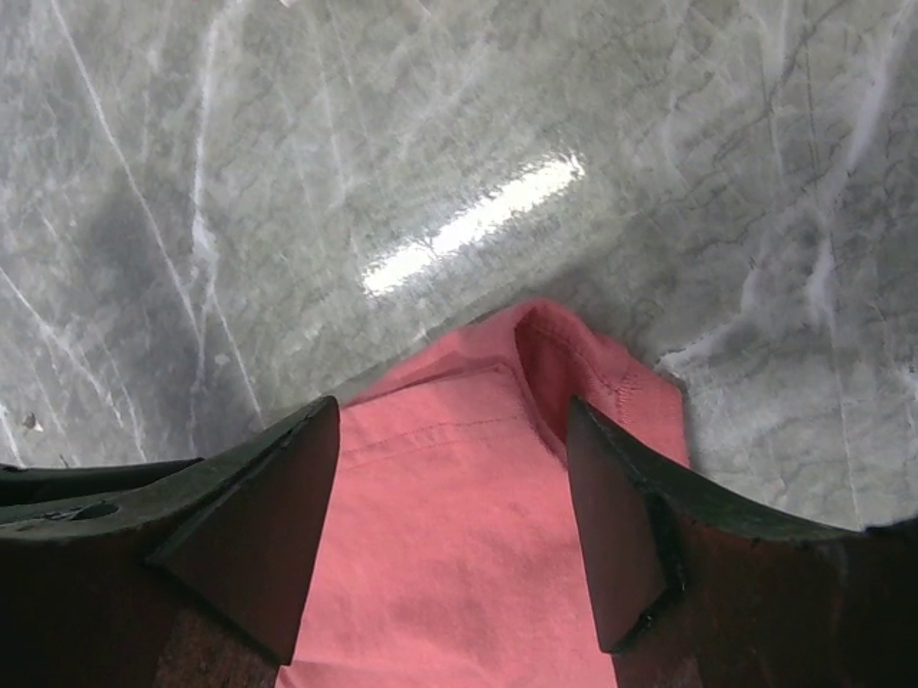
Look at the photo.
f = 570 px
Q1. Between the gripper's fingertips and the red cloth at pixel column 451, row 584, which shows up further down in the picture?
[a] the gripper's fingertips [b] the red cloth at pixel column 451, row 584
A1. b

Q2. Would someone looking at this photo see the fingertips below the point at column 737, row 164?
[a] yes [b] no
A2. a

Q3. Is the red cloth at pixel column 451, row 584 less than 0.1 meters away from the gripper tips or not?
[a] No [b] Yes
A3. b

